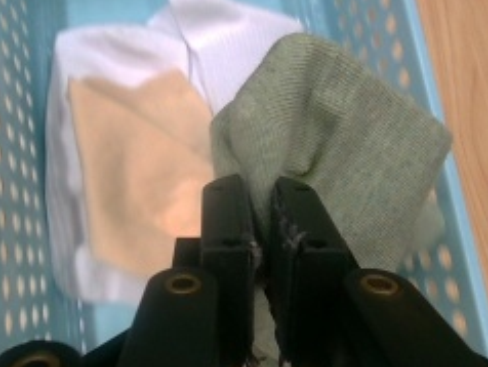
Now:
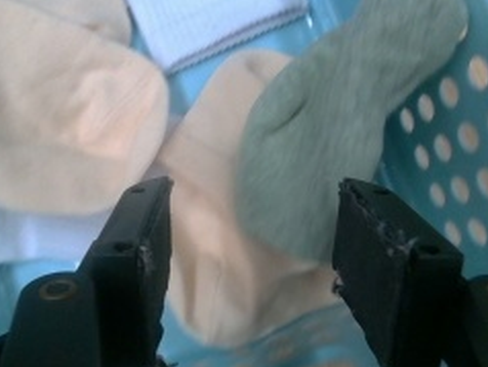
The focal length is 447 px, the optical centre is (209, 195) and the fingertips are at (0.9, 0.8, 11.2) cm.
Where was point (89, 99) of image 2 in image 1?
[181, 198]
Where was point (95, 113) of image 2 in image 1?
[183, 209]
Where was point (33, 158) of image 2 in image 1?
[138, 235]
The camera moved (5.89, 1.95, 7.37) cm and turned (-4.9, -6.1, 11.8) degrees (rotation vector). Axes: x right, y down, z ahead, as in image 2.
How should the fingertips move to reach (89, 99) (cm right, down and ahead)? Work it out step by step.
Match in image 1: (181, 198)
Lens distortion: small
Corrected for the turn = (181, 198) rotated by (4.9, 6.1, -11.8) degrees = (226, 161)
Disparity in x = 226 - 89 = 137 px
Pixels from centre = 226 - 209 = 17 px
Depth = (focal length * move right - pixels from centre * move ahead) / disparity = (447 * 5.89 - 17 * 7.37) / 137 = (2632.83 - 125.29) / 137 = 2507.54 / 137 = 18.3 cm
Right of the camera = (x - centre x) * depth / focal length = (89 - 209) * 18.3 / 447 = -4.9 cm
Down from the camera = (y - centre y) * depth / focal length = (99 - 195) * 18.3 / 447 = -3.9 cm
From the fingertips = (right, down, depth) - fingertips = (-4.9, -3.9, 18.3) - (0.9, 0.8, 11.2) = (-5.8, -4.7, 7.1) cm
Between the fingers? no
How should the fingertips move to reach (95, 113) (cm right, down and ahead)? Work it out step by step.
Match in image 1: (183, 209)
Lens distortion: small
Corrected for the turn = (183, 209) rotated by (4.9, 6.1, -11.8) degrees = (230, 171)
Disparity in x = 230 - 95 = 135 px
Pixels from centre = 230 - 209 = 21 px
Depth = (focal length * move right - pixels from centre * move ahead) / disparity = (447 * 5.89 - 21 * 7.37) / 135 = (2632.83 - 154.77) / 135 = 2478.06 / 135 = 18.4 cm
Right of the camera = (x - centre x) * depth / focal length = (95 - 209) * 18.4 / 447 = -4.7 cm
Down from the camera = (y - centre y) * depth / focal length = (113 - 195) * 18.4 / 447 = -3.4 cm
From the fingertips = (right, down, depth) - fingertips = (-4.7, -3.4, 18.4) - (0.9, 0.8, 11.2) = (-5.6, -4.2, 7.2) cm
Between the fingers? no
